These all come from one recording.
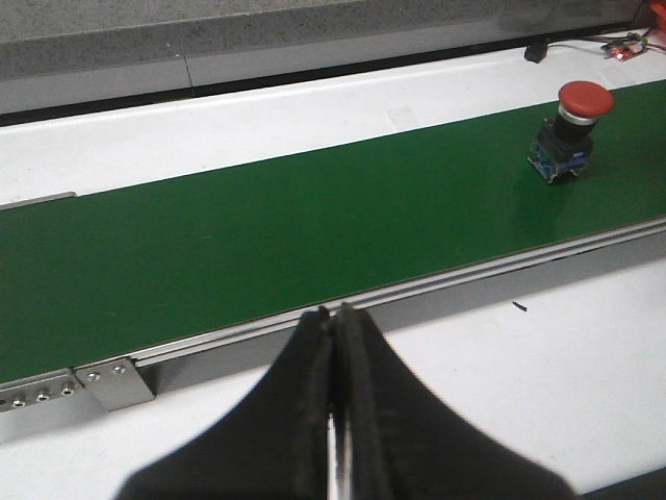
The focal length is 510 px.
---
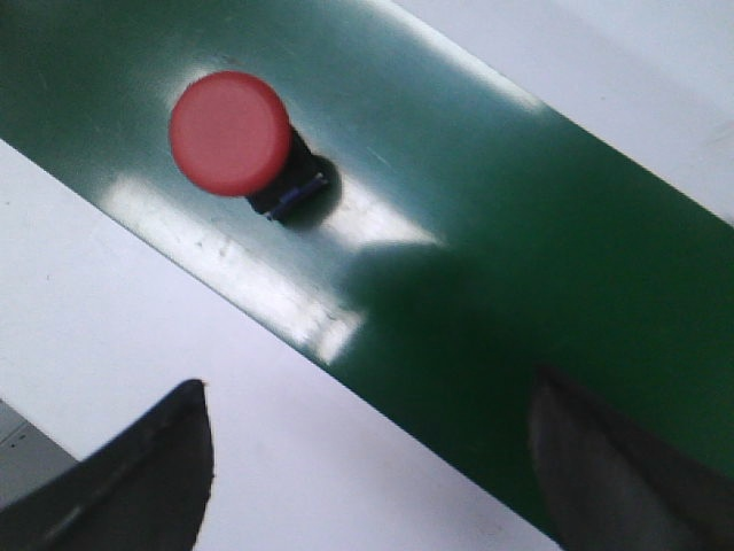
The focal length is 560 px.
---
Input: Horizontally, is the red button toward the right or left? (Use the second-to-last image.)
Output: right
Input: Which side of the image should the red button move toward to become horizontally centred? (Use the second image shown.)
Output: right
